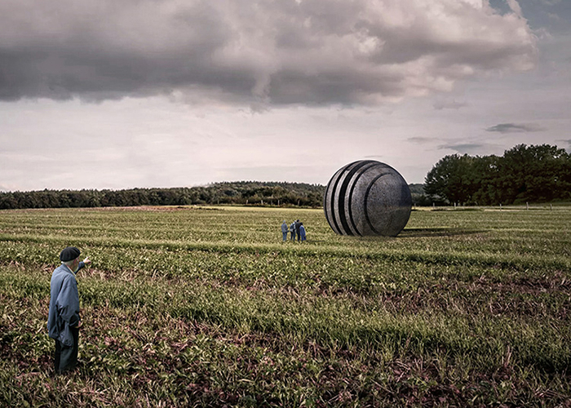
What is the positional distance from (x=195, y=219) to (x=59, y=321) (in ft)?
109

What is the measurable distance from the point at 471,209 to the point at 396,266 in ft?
183

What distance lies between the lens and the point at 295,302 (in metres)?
8.83

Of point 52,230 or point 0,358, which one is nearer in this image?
point 0,358

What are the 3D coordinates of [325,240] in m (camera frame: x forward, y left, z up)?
(18.55, -1.69, -1.55)

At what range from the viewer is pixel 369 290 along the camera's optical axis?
991cm

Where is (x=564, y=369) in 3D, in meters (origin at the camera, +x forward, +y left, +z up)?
(5.85, -3.76, -2.22)

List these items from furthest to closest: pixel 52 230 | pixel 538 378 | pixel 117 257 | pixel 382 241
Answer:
pixel 52 230
pixel 382 241
pixel 117 257
pixel 538 378

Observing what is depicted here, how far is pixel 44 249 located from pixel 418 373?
51.7 feet

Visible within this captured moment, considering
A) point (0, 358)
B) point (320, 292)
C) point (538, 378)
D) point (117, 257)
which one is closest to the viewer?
point (538, 378)

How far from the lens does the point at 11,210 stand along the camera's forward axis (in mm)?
67625

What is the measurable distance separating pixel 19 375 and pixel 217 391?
9.07ft

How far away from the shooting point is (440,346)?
21.3 ft

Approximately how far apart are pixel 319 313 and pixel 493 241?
1337cm

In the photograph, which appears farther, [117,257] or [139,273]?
[117,257]

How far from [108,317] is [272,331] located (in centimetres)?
316

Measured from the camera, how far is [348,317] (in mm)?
7539

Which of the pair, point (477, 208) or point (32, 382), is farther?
point (477, 208)

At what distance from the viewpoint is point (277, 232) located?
924 inches

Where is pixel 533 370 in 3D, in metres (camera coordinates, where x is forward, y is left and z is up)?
(5.75, -3.28, -2.21)

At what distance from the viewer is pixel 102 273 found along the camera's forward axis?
39.1 feet

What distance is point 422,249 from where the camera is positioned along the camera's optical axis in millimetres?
15422

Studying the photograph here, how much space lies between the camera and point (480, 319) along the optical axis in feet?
24.8
